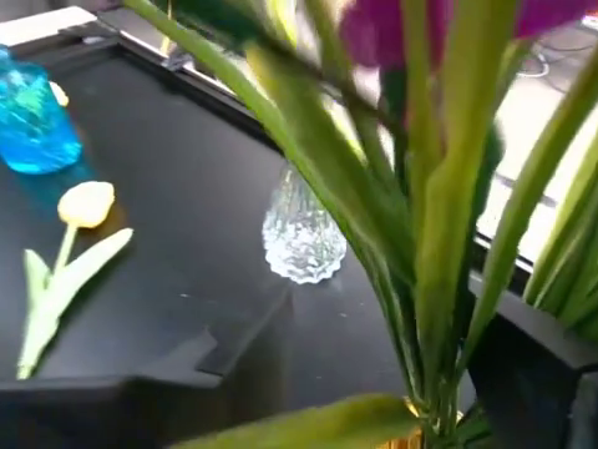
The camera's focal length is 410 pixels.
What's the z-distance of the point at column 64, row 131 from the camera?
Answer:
409 mm.
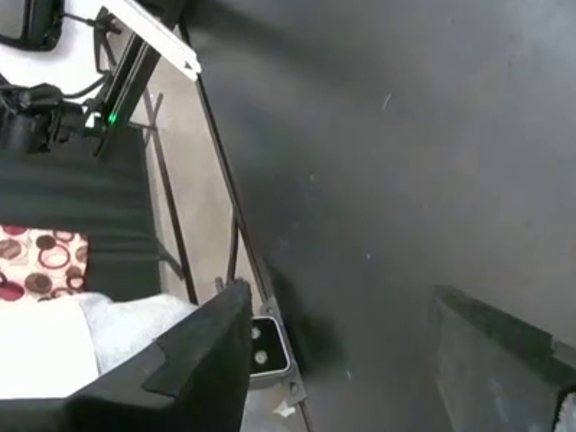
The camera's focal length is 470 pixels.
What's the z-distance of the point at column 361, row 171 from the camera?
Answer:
313 mm.
